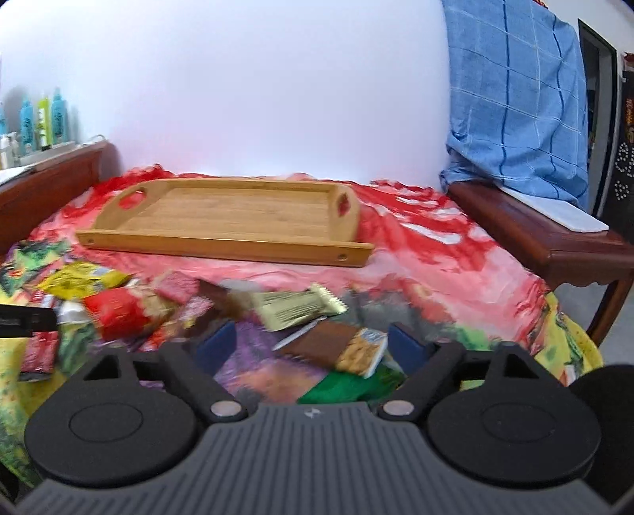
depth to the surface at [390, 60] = 60 centimetres
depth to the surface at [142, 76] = 60 centimetres
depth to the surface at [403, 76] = 62 centimetres
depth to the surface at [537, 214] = 48 centimetres
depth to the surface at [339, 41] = 59 centimetres
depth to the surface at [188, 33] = 56 centimetres
